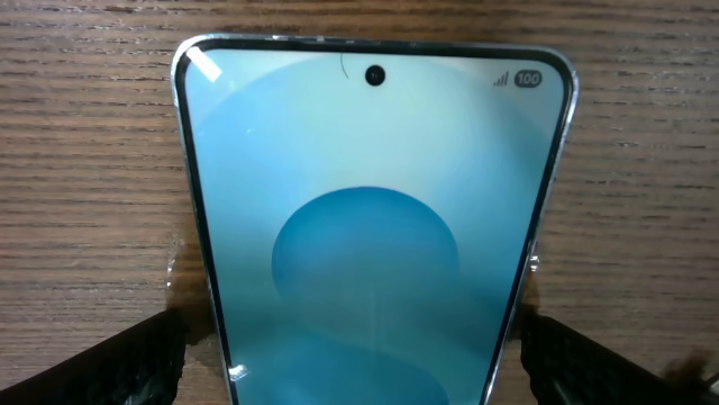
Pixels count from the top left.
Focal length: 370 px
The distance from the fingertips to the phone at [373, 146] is 5.2 centimeters.
